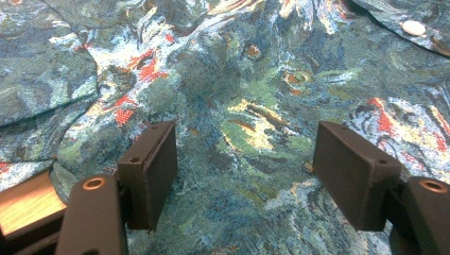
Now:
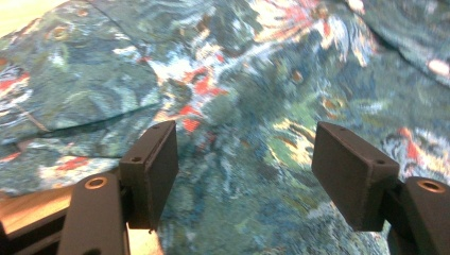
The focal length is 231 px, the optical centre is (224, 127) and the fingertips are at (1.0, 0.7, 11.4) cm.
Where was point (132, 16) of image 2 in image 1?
[74, 1]
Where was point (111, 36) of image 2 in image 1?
[48, 24]
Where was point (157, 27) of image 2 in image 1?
[102, 10]
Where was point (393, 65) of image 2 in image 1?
[363, 29]
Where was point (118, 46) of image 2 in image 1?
[55, 34]
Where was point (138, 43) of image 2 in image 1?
[79, 29]
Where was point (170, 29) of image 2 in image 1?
[116, 11]
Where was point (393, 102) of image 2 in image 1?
[363, 70]
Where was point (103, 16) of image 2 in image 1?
[40, 3]
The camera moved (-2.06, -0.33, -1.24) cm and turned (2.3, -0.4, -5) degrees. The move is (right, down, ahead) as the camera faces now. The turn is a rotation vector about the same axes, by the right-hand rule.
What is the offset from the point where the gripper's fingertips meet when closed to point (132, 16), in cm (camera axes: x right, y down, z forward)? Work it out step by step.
Match in image 1: (74, 1)
Lens distortion: small
Corrected for the turn = (74, 1) rotated by (-2.3, 0.4, 5) degrees = (90, 1)
Disparity in x = 90 - 132 = -42 px
Pixels from centre = 90 - 224 = -134 px
Depth = (focal length × move right - pixels from centre × move ahead) / disparity = (231 × (-2.06) - (-134) × (-1.24)) / (-42) = (-475.86 - 166.16) / (-42) = -642.02 / (-42) = 15.3 cm
Right of the camera = (x - centre x) × depth / focal length = (132 - 224) × 15.3 / 231 = -6.1 cm
Down from the camera = (y - centre y) × depth / focal length = (16 - 127) × 15.3 / 231 = -7.4 cm
Offset = (right, down, depth) - fingertips = (-6.1, -7.4, 15.3) - (1.0, 0.7, 11.4) = (-7.1, -8.1, 3.9) cm
If I closed now, would that point be between the fingertips? no
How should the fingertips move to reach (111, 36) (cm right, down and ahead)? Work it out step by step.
Match in image 1: (48, 24)
Lens distortion: small
Corrected for the turn = (48, 24) rotated by (-2.3, 0.4, 5) degrees = (63, 21)
Disparity in x = 63 - 111 = -48 px
Pixels from centre = 63 - 224 = -161 px
Depth = (focal length × move right - pixels from centre × move ahead) / disparity = (231 × (-2.06) - (-161) × (-1.24)) / (-48) = (-475.86 - 199.64) / (-48) = -675.5 / (-48) = 14.1 cm
Right of the camera = (x - centre x) × depth / focal length = (111 - 224) × 14.1 / 231 = -6.9 cm
Down from the camera = (y - centre y) × depth / focal length = (36 - 127) × 14.1 / 231 = -5.6 cm
Offset = (right, down, depth) - fingertips = (-6.9, -5.6, 14.1) - (1.0, 0.7, 11.4) = (-7.9, -6.3, 2.7) cm
If I closed now, would that point be between the fingertips? no
